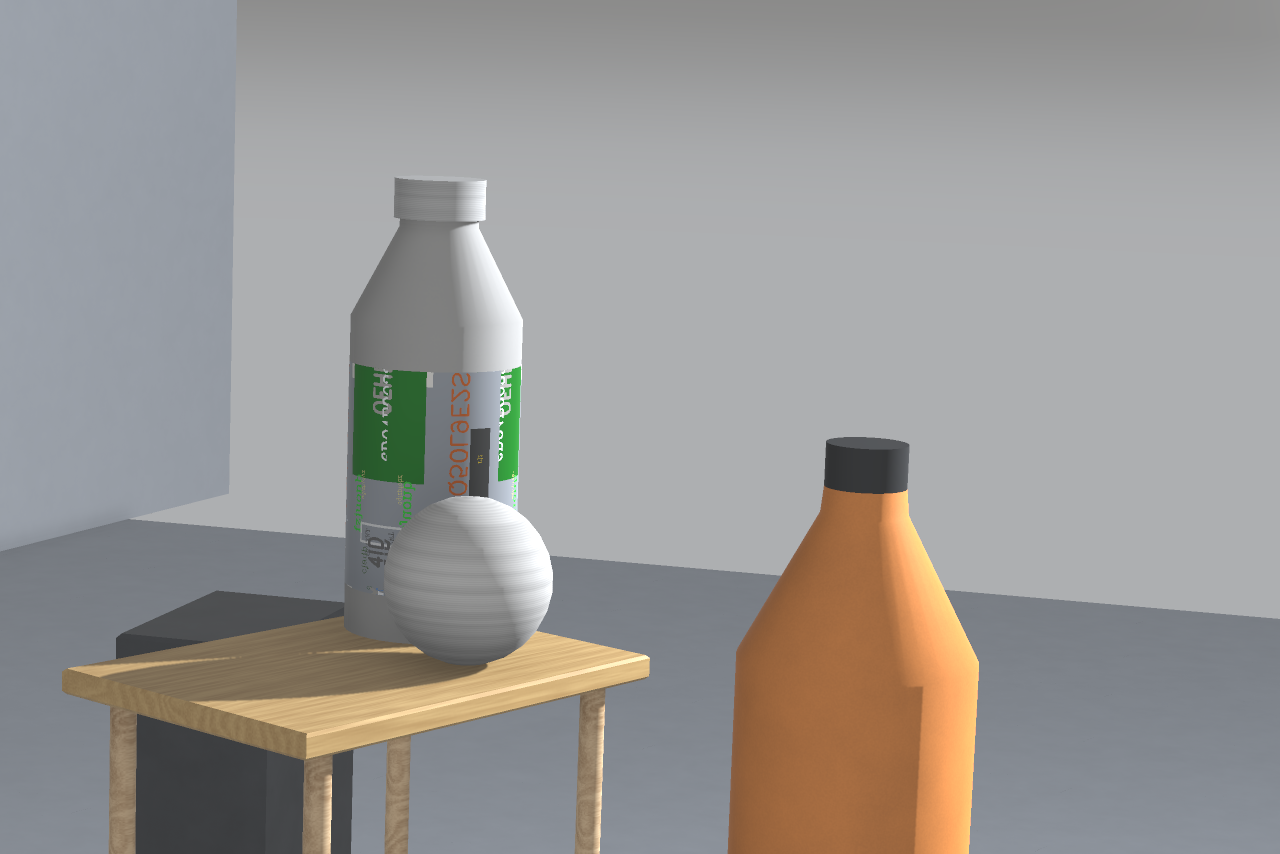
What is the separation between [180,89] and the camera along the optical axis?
20.019 feet

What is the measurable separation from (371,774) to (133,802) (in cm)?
324.6

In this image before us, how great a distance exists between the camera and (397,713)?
0.81 metres

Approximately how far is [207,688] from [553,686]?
10.7 cm

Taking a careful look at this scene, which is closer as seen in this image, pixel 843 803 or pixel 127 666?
pixel 127 666

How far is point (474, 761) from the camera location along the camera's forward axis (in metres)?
4.16

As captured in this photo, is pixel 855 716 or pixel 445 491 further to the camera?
pixel 855 716

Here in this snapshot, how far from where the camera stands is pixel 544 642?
0.91 m

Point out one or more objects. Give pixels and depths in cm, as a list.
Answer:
- ball [468,580]: 84.2 cm

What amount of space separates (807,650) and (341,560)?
4770 mm

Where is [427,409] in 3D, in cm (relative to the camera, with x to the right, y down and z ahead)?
(-6.8, -0.6, 88.6)

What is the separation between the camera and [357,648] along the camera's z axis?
2.913 feet

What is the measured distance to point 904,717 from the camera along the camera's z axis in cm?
96.1

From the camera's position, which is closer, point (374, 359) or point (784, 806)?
point (374, 359)

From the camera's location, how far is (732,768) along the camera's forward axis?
1004 mm

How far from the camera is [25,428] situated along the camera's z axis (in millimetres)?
5688

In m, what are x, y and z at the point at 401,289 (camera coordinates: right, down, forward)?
(-0.077, -0.044, 0.889)

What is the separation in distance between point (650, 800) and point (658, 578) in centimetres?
165.2
